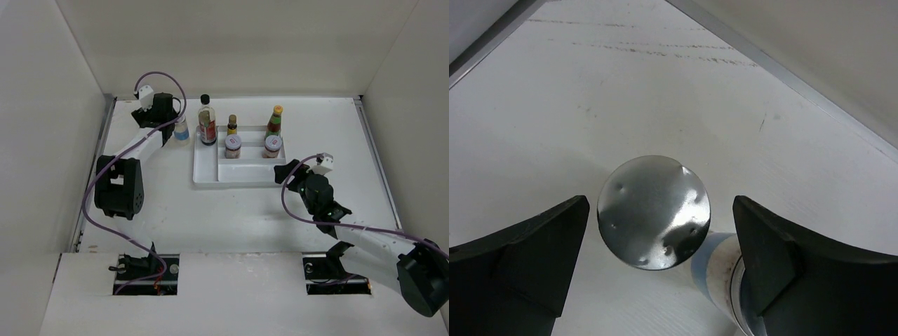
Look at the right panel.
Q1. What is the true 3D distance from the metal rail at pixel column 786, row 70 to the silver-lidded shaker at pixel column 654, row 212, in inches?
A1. 12.1 inches

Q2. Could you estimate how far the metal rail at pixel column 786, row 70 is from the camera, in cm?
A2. 34.9 centimeters

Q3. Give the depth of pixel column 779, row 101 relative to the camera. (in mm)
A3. 330 millimeters

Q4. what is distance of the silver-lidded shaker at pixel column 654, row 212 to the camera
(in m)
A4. 0.134 meters

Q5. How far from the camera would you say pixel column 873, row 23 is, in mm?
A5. 263 millimeters

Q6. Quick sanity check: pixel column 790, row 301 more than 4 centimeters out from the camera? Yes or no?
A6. Yes

